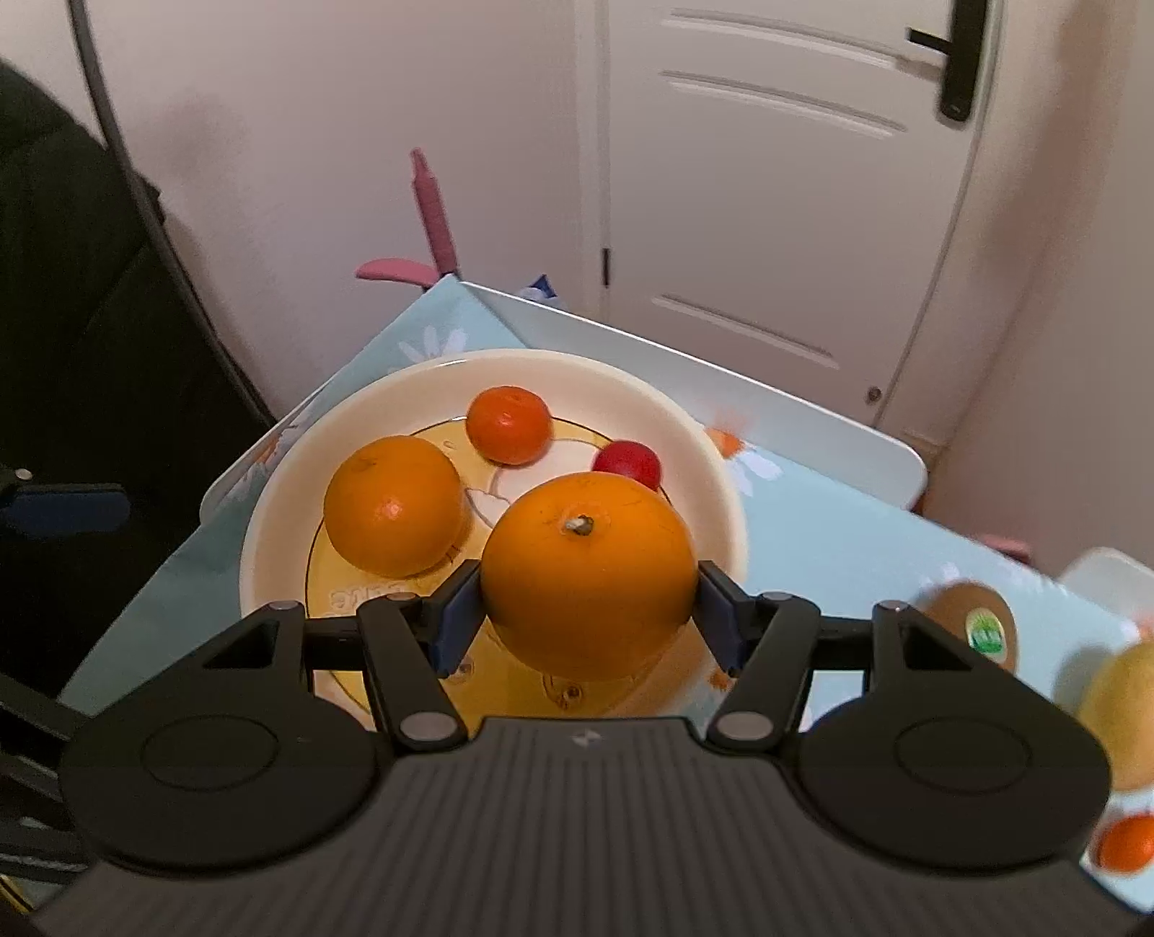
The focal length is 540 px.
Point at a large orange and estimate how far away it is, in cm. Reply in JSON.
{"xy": [586, 570], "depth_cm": 11.4}
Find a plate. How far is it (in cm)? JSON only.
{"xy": [274, 519], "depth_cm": 20.5}
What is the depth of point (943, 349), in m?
0.966
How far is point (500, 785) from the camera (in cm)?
4.7
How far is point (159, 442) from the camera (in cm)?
39.8
